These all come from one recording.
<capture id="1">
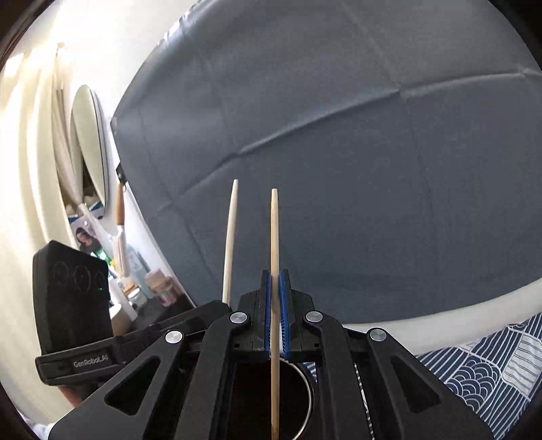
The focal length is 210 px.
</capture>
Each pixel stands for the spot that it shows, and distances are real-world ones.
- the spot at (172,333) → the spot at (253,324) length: 3.4 centimetres
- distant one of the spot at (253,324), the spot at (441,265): the spot at (441,265)
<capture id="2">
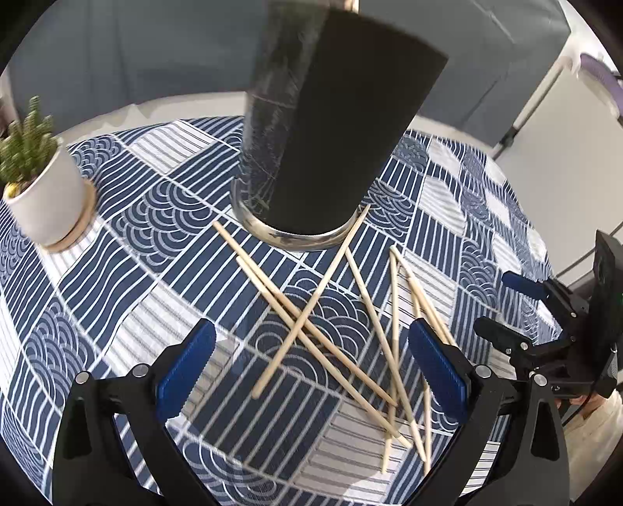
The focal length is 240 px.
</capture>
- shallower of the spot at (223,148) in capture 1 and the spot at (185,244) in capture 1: the spot at (223,148) in capture 1
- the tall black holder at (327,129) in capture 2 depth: 10.3 centimetres
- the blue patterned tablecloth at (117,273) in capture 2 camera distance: 13.5 centimetres
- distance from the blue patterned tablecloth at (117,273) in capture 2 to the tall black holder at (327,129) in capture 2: 17.2 centimetres
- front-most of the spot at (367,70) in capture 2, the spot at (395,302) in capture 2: the spot at (367,70) in capture 2
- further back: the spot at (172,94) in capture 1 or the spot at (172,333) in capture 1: the spot at (172,94) in capture 1
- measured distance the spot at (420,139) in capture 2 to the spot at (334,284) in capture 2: 34.2 centimetres
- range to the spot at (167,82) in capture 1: 26.7 centimetres
